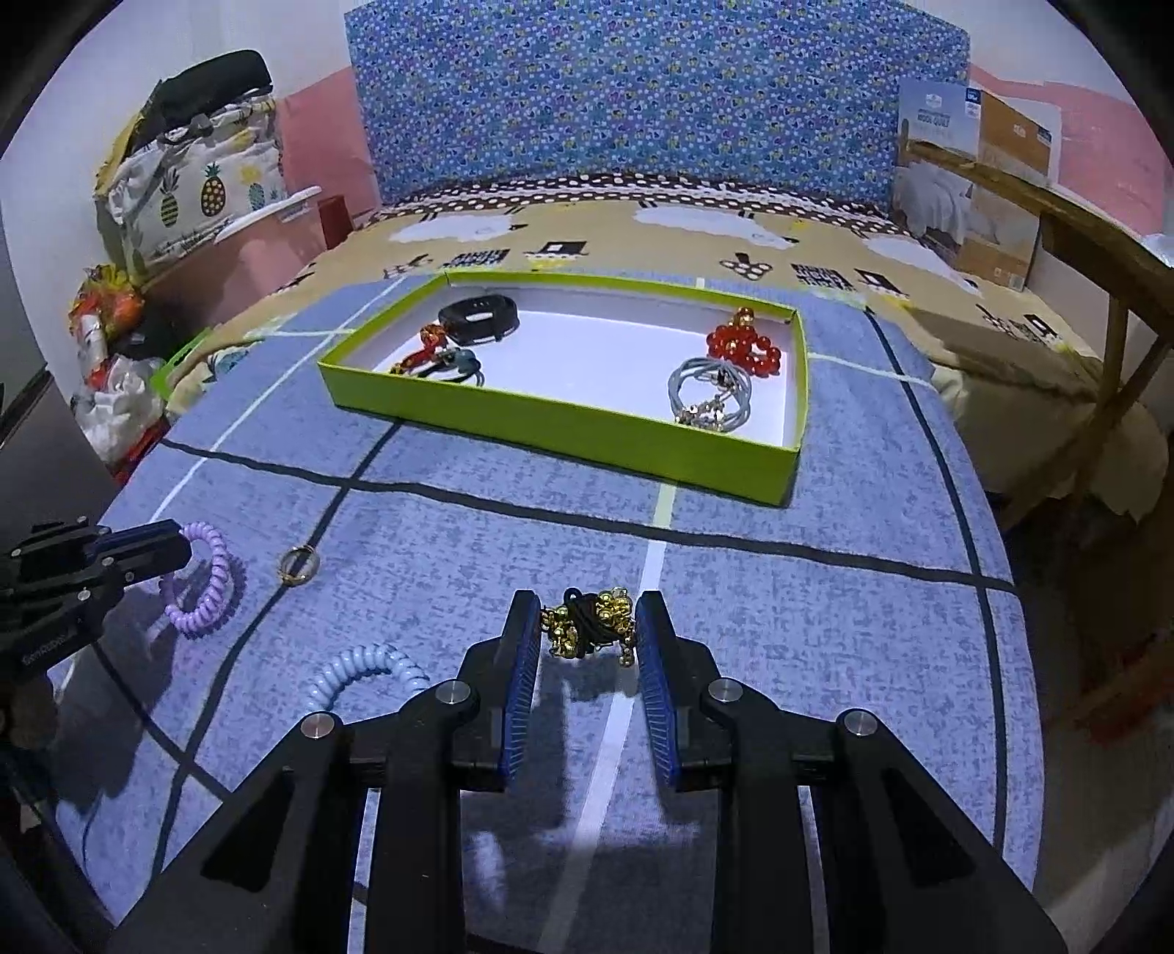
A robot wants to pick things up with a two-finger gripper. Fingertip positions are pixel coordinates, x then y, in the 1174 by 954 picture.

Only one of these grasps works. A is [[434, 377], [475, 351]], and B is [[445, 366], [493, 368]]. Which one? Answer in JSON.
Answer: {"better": "A", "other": "finger_hits_object"}

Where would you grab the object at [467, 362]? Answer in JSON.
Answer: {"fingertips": [[433, 382], [477, 348]]}

